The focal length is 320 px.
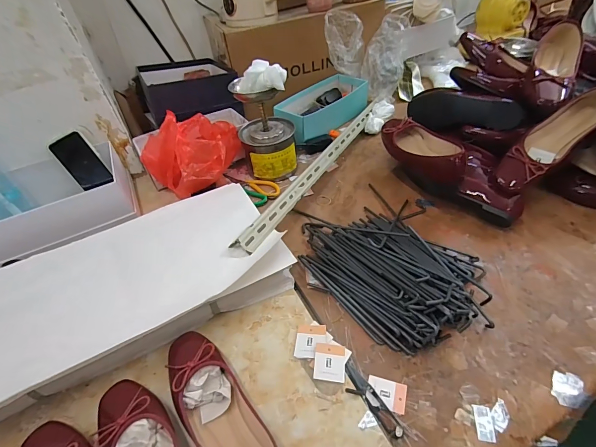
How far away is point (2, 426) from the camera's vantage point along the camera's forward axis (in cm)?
45.0

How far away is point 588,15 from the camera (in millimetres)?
1015

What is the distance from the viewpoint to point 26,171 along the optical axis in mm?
716

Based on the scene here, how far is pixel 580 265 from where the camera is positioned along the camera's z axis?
0.59 metres

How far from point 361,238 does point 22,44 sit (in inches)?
29.30

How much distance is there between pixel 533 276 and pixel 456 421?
0.31 m

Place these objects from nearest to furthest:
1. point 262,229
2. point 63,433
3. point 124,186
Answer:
point 63,433 → point 262,229 → point 124,186

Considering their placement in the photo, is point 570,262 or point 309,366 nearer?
point 309,366

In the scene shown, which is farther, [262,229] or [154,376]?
[262,229]

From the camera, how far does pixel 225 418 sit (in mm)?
421

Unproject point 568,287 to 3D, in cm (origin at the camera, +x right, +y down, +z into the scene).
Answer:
(46.1, 10.9, 55.4)

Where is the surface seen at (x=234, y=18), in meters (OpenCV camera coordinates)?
(-0.171, -0.552, 0.876)

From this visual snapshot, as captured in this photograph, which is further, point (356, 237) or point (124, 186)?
point (124, 186)

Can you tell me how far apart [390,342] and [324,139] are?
1.976ft

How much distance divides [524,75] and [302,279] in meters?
0.61

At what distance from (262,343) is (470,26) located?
151.2 cm

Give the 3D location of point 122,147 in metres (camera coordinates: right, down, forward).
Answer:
(-0.434, -0.187, 0.804)

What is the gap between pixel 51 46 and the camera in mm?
628

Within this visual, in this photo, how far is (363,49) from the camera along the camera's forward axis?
1.02 meters

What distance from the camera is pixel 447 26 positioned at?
1.15 m

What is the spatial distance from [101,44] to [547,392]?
125.2cm

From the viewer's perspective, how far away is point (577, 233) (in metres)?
0.64

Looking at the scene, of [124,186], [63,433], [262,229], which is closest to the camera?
[63,433]
